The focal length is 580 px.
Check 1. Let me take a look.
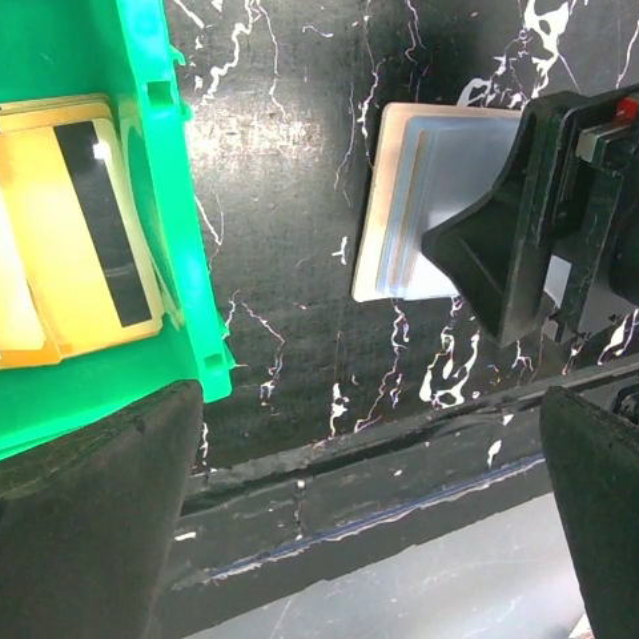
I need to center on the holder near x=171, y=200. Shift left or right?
left

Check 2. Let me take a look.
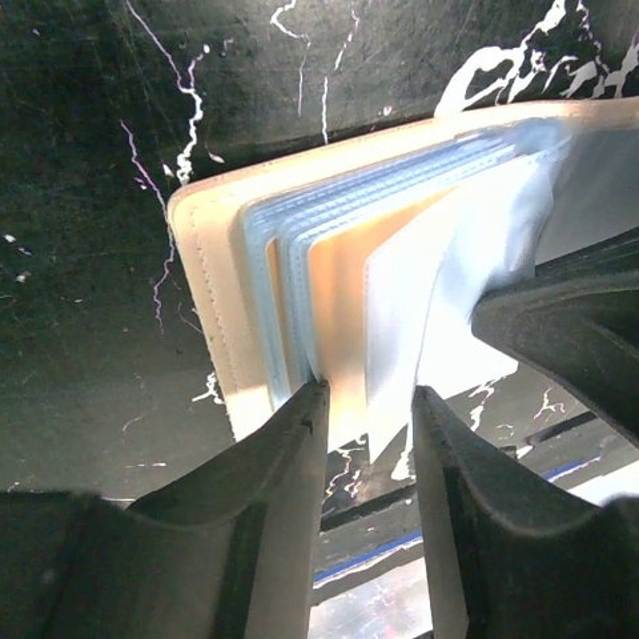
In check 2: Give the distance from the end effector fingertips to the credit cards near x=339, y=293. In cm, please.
3.4 cm

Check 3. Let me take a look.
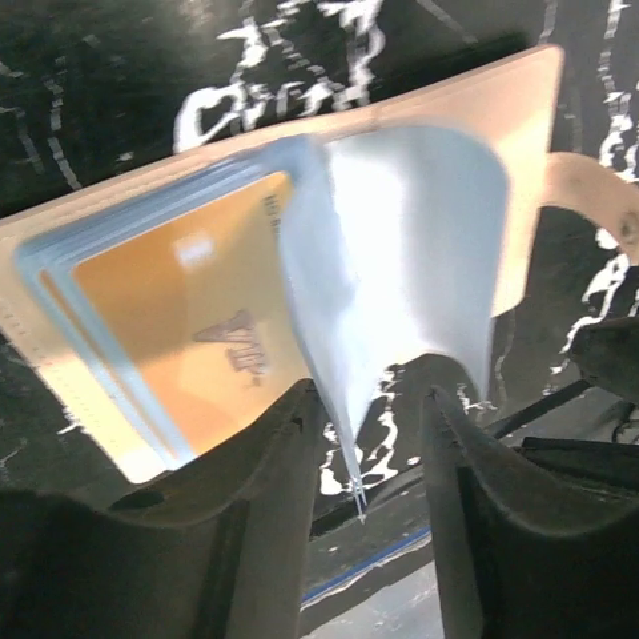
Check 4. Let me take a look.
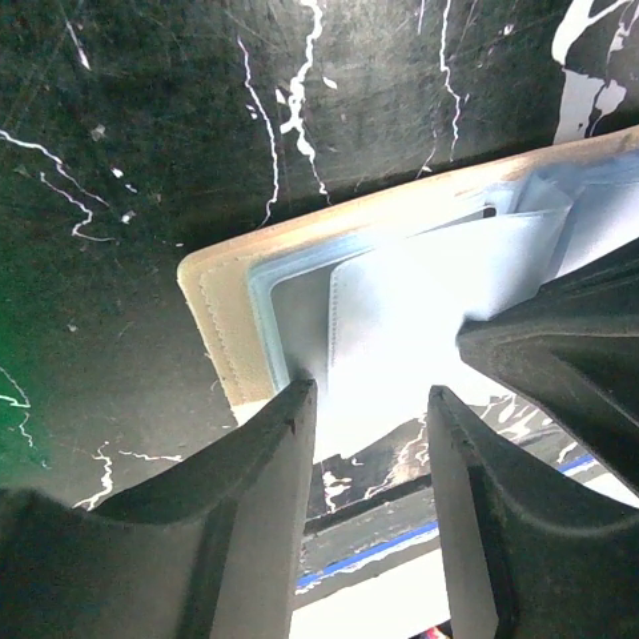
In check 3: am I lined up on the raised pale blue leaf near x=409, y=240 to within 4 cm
yes

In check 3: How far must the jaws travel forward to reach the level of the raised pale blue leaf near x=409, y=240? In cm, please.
4.8 cm

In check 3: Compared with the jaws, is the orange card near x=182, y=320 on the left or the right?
left

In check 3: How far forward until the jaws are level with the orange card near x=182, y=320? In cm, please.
1.4 cm

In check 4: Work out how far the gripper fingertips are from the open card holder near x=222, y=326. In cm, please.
4.3 cm

